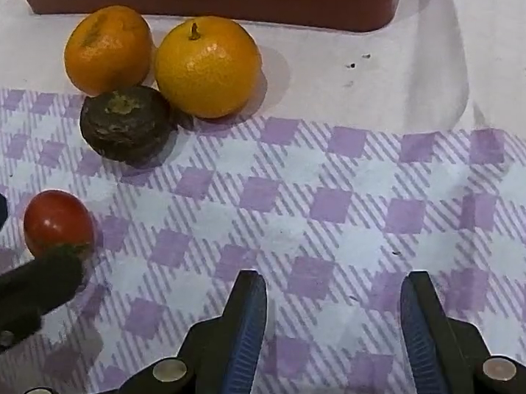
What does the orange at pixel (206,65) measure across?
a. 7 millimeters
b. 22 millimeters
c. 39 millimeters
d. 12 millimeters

c

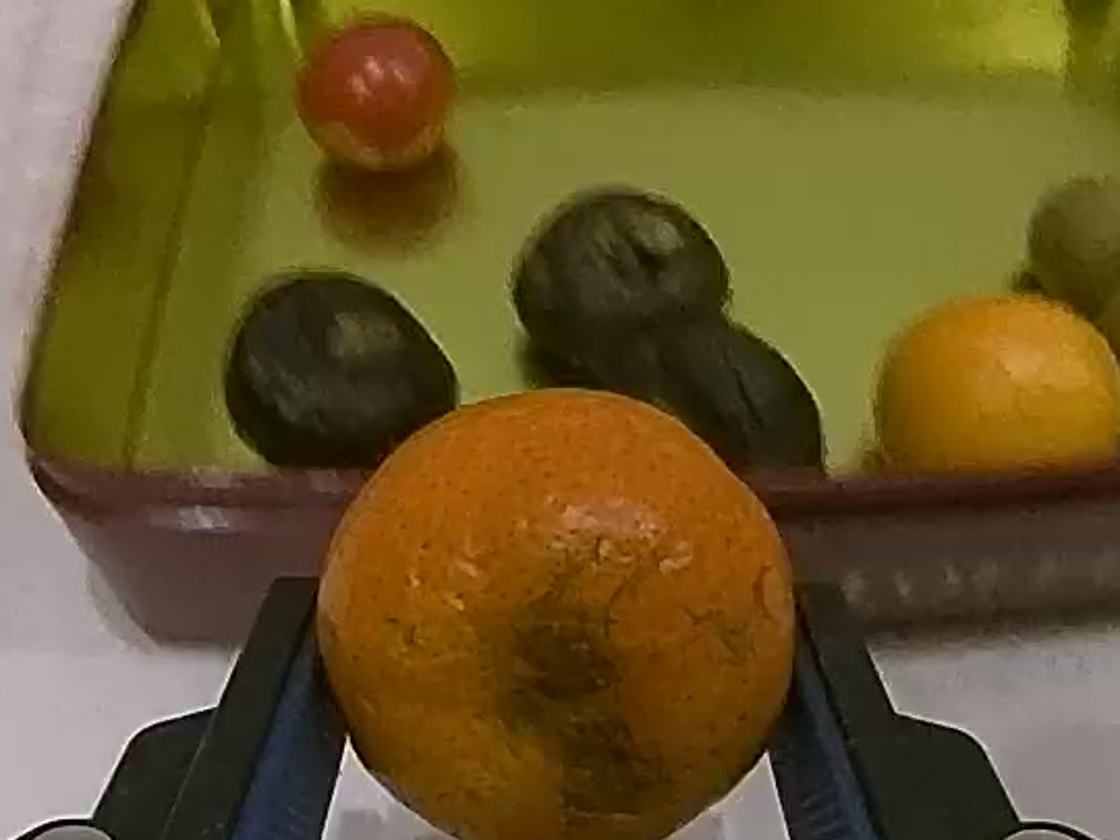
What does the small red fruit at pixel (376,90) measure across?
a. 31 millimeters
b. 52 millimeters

a

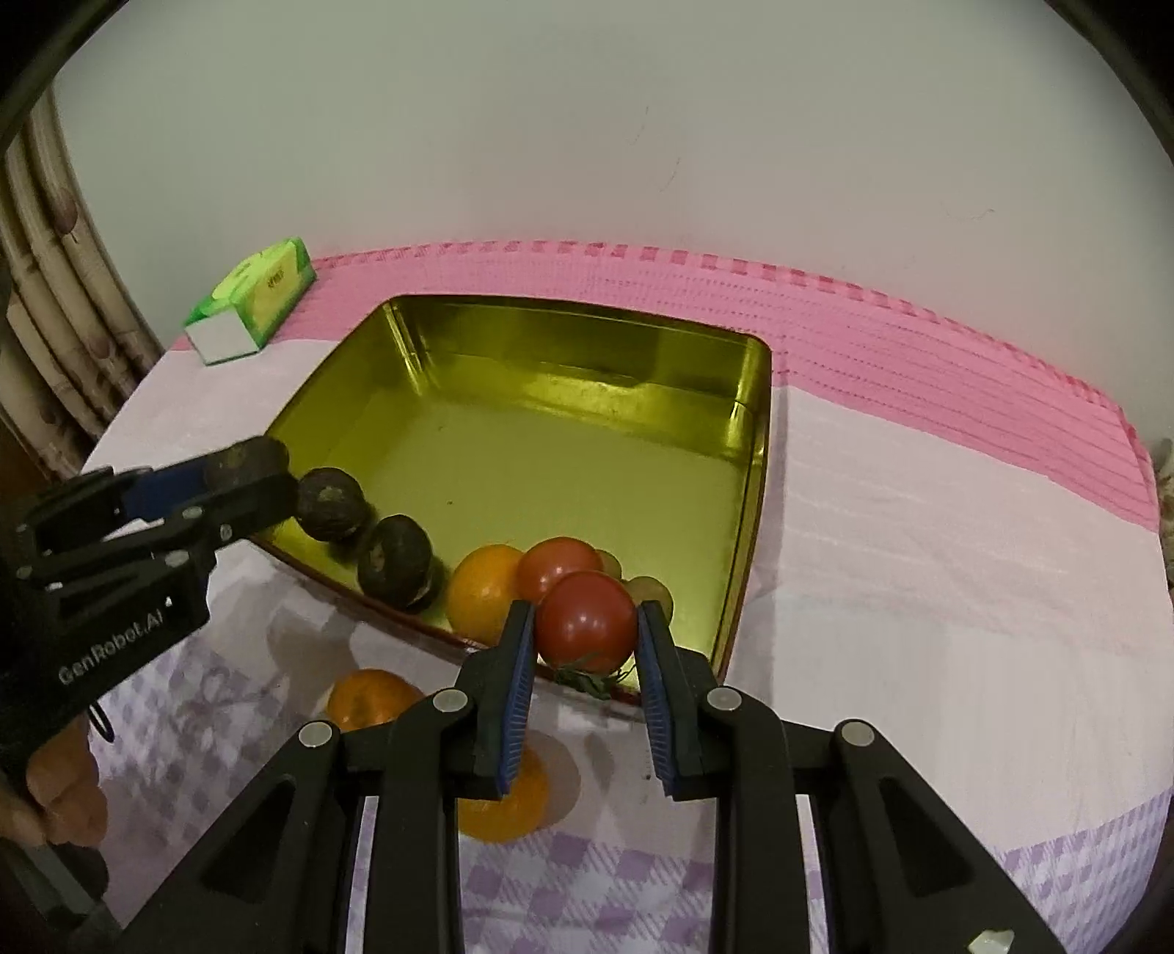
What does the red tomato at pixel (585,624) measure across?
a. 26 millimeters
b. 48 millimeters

a

